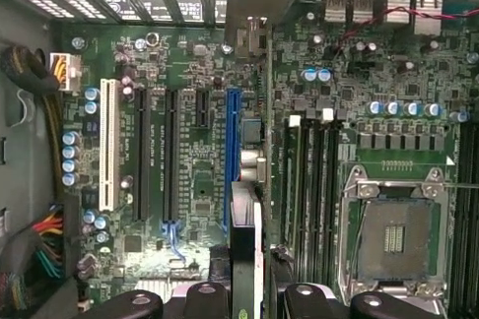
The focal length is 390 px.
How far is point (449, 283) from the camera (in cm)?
27.6
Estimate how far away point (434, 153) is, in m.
0.27
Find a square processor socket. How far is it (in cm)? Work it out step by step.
Location: (396, 224)
Edges: (393, 279), (397, 199)
Apparent size = sqrt((397 - 393)^2 + (279 - 199)^2) = 80 px
Physical size ≈ 5.8 cm
Depth = focal length * physical size / apparent size = 390 * 5.8 / 80 = 28.3 cm
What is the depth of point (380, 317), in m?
0.09
